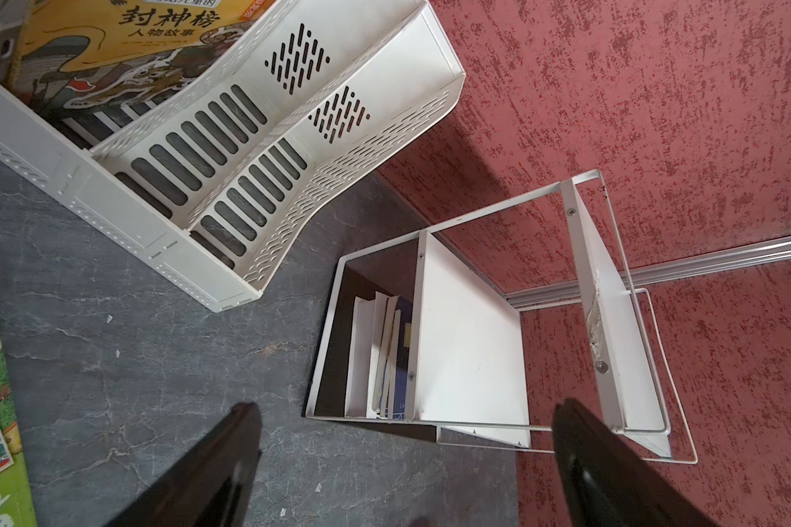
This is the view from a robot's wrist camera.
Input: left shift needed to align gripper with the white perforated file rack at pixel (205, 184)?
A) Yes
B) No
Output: A
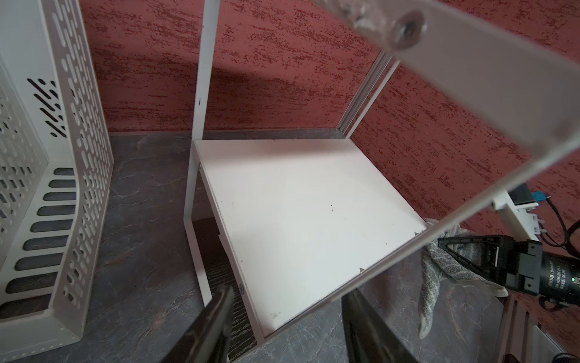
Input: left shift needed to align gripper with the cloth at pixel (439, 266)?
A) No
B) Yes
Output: A
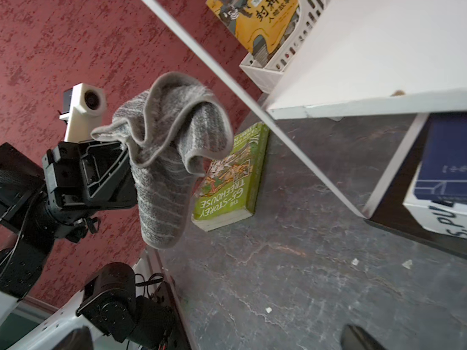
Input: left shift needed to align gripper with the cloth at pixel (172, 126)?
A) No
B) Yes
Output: B
